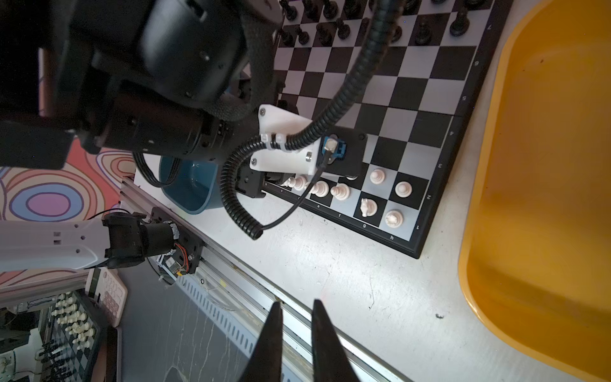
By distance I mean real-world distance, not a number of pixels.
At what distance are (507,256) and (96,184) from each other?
85.1 centimetres

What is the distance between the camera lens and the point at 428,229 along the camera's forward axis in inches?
8.79

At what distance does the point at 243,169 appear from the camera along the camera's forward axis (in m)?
0.20

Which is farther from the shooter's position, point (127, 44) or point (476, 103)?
point (476, 103)

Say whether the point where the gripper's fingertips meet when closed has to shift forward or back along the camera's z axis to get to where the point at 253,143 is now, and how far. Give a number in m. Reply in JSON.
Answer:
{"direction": "forward", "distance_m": 0.062}

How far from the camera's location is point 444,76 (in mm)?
221

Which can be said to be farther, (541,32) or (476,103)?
(476,103)

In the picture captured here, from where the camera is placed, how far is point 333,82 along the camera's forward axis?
0.28 m

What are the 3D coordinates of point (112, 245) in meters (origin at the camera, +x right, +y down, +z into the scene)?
(-0.300, 0.086, 0.355)

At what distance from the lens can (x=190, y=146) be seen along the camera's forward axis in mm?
150

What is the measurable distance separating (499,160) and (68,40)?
310 mm

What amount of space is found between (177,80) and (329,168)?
0.10 meters

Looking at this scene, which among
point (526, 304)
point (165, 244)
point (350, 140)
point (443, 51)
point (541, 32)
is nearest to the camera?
point (350, 140)

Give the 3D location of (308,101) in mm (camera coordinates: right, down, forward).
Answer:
(21, -117, 304)

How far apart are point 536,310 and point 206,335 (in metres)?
0.47

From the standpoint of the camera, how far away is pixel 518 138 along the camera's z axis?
200mm

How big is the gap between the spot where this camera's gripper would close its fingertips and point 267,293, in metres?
0.28

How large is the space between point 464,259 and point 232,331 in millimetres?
369

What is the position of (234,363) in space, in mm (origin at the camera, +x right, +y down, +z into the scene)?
(-102, 282, 371)

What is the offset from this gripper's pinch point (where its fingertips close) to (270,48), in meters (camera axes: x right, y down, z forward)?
(-0.010, -0.113, 0.008)

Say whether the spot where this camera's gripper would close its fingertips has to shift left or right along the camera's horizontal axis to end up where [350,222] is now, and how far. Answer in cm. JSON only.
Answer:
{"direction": "right", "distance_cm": 7.1}

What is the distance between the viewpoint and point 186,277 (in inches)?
17.97

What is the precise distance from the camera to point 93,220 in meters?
0.35

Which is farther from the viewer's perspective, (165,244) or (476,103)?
(165,244)

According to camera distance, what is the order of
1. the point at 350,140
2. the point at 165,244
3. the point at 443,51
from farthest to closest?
the point at 165,244 → the point at 443,51 → the point at 350,140

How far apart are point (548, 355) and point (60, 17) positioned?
1.039ft

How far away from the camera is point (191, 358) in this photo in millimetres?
431
